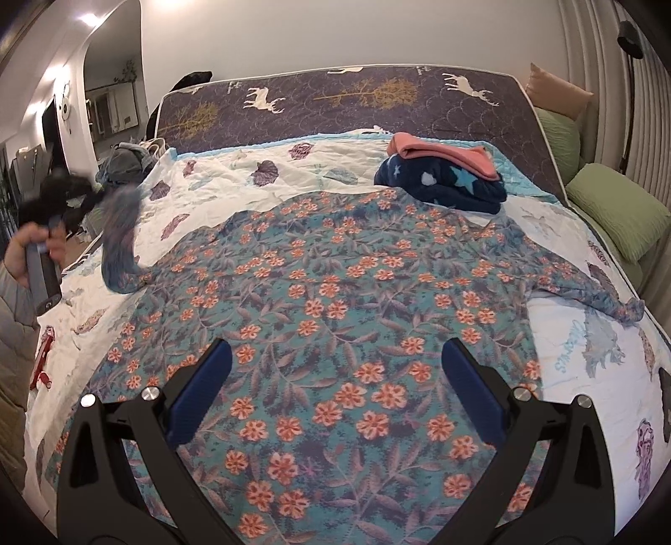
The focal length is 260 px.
Query: How far does the spot at pixel (157, 252) lie from the point of view of this shot? Round it.
Result: Somewhere near 52 centimetres.
Query: The spot at pixel (243, 216) — depth? Round it.
Result: 42 centimetres or so.
Query: What's the depth of the spot at pixel (519, 174) in this frame? Round it.
Result: The camera is 71 centimetres from the spot at pixel (519, 174).
